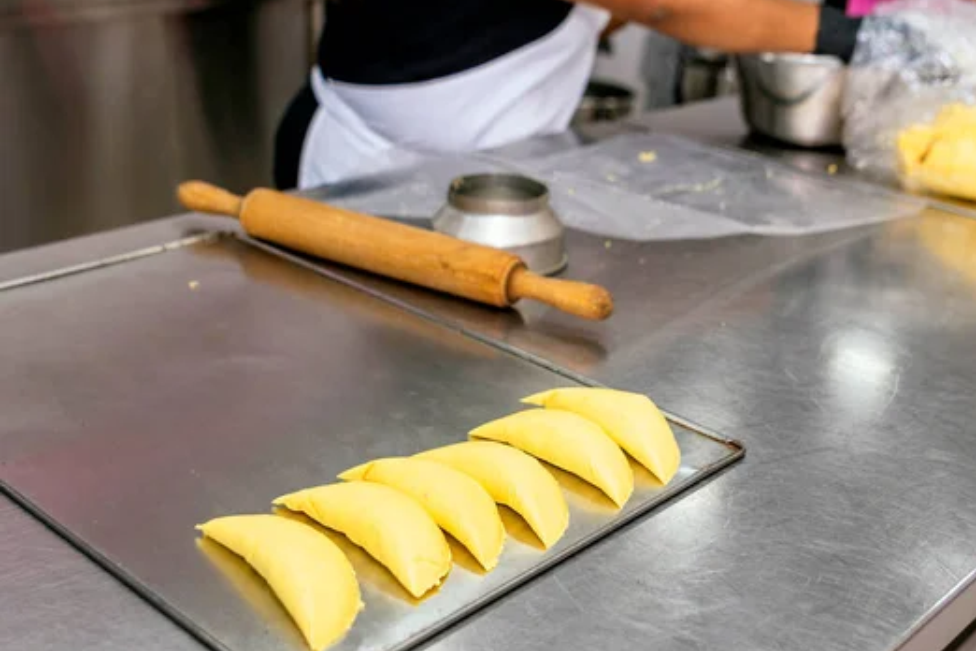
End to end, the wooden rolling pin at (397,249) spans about 40 centimetres.
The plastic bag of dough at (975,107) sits 191 centimetres from the camera.
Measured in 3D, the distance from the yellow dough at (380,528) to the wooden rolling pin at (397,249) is 42 centimetres.
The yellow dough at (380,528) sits 121 centimetres from the camera.
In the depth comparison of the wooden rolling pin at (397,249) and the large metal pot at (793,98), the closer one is the wooden rolling pin.
